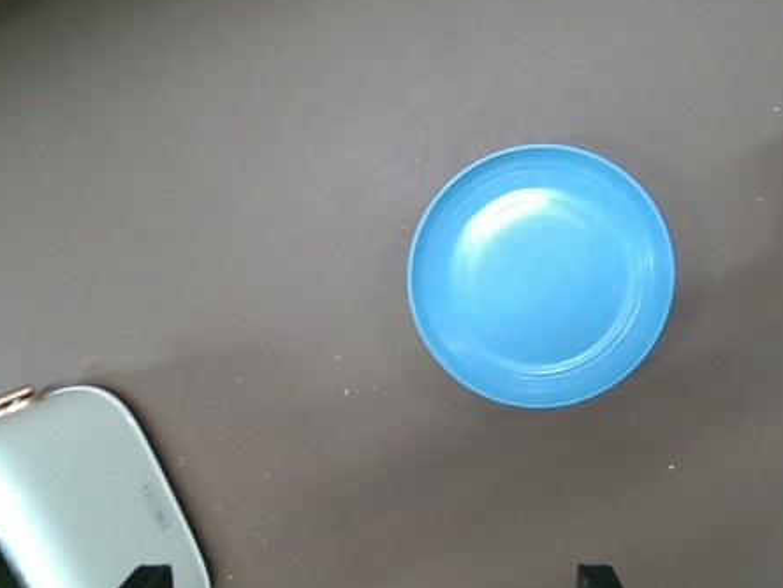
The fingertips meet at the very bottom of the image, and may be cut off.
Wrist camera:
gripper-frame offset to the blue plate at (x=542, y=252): Right: 0.104 meters, up: 0.083 meters, forward: 0.373 meters.
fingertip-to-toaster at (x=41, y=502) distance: 0.365 meters.
